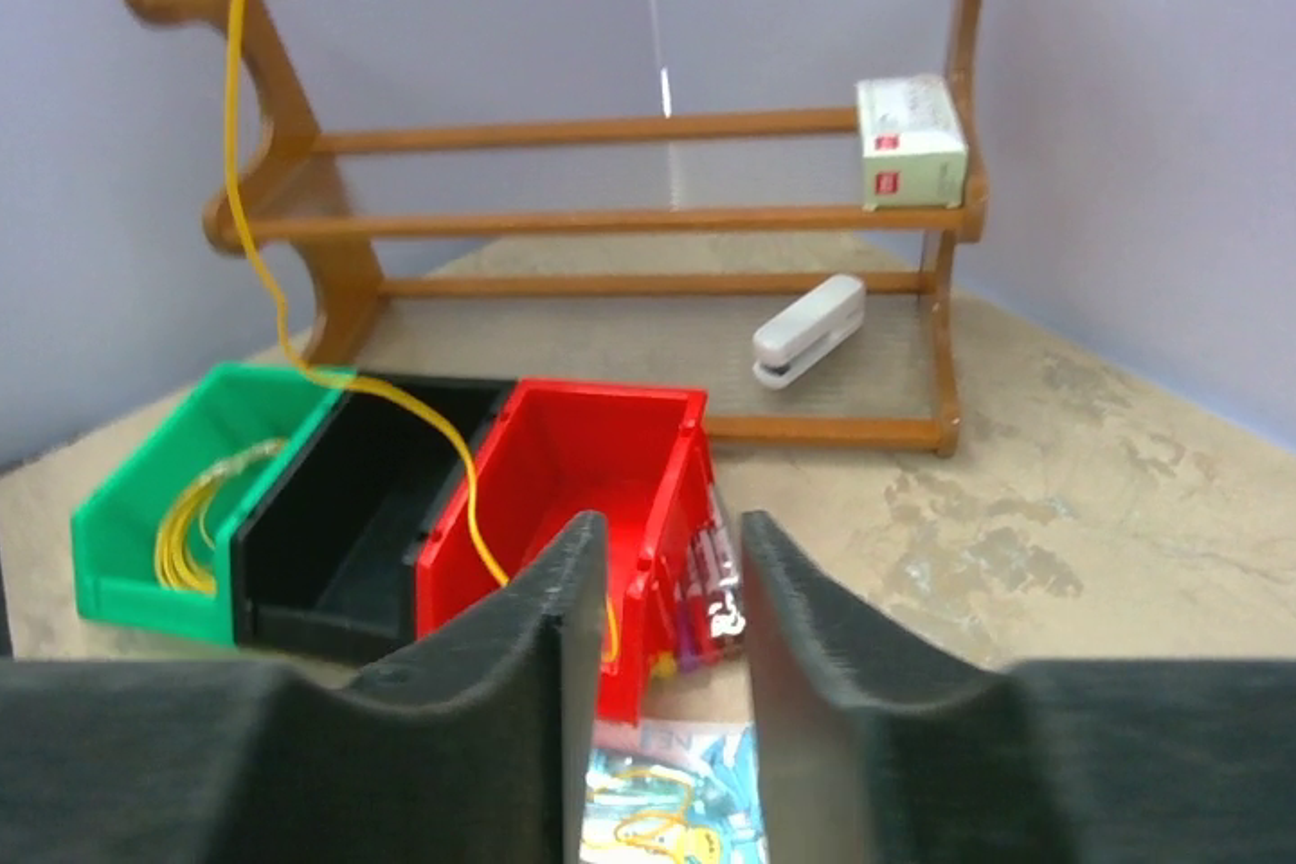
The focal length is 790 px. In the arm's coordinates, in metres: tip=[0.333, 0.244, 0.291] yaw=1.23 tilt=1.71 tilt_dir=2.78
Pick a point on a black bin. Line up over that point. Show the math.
Black bin: at (330, 539)
Where the gripper would land: below the image
Error right in the image ≈ -0.248 m
Error up in the image ≈ 0.217 m
Image right, in the arm's axes = (cos(yaw), sin(yaw)) = (cos(1.23), sin(1.23)) = (0.334, 0.942)
Image up, in the arm's axes = (-sin(yaw), cos(yaw)) = (-0.942, 0.334)
Move = error right × image right + error up × image up = -0.248 × (0.334, 0.942) + 0.217 × (-0.942, 0.334) = (-0.287, -0.161) m
New position = tip + move = (0.333, 0.244) + (-0.287, -0.161) = (0.046, 0.083) m
Length of the move = √((-0.287)² + (-0.161)²) = 0.329 m
Lined up before moving (within 0.02 m)? 0.329 ≥ 0.02, so no
